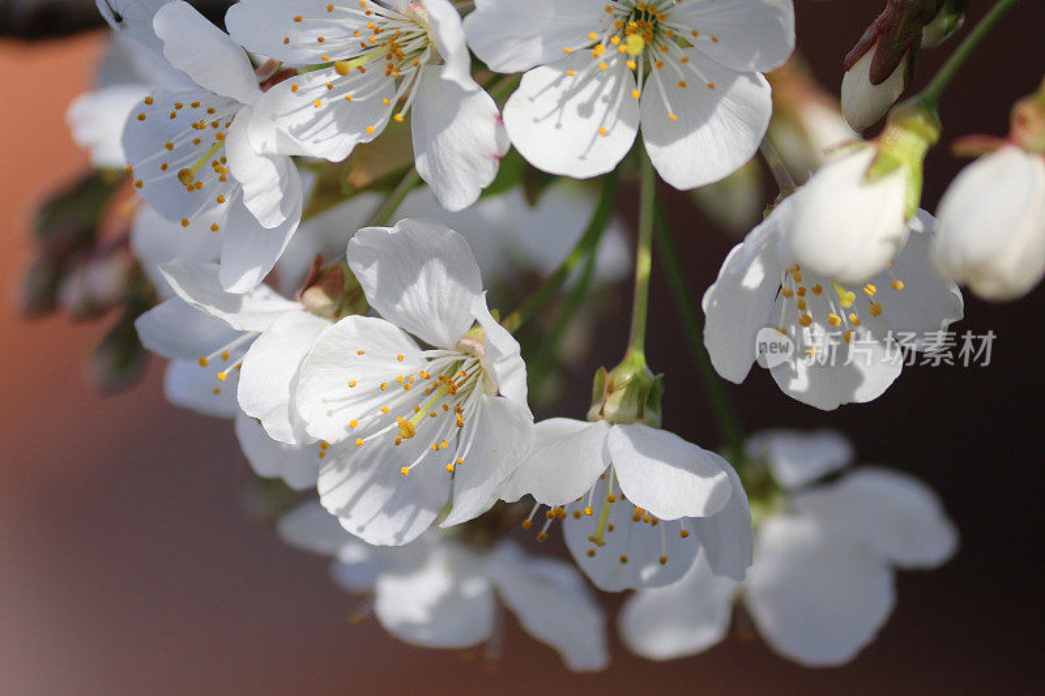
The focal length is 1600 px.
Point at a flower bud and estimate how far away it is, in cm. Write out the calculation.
Pixel: (862, 203)
Edges: (810, 270), (930, 112)
Apparent size = √((930 - 810)² + (270 - 112)²) = 198 px
Real size ≈ 1.4 cm
Depth = focal length × real size / apparent size = 1600 × 1.4 / 198 = 11.3 cm
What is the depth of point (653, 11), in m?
0.130
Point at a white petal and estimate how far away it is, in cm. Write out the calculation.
Pixel: (743, 299)
Edges: (720, 374), (785, 200)
Apparent size = √((785 - 720)² + (374 - 200)²) = 186 px
Real size ≈ 1.4 cm
Depth = focal length × real size / apparent size = 1600 × 1.4 / 186 = 12.0 cm
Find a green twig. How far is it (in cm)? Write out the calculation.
Pixel: (571, 256)
Edges: (514, 332), (618, 175)
Apparent size = √((618 - 514)² + (332 - 175)²) = 188 px
Real size ≈ 1.7 cm
Depth = focal length × real size / apparent size = 1600 × 1.7 / 188 = 14.5 cm
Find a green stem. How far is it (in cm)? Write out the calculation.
Pixel: (696, 342)
Edges: (655, 212), (738, 465)
Apparent size = √((738 - 655)² + (465 - 212)²) = 266 px
Real size ≈ 2.5 cm
Depth = focal length × real size / apparent size = 1600 × 2.5 / 266 = 15.0 cm
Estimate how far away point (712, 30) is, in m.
0.124
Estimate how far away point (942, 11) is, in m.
0.124
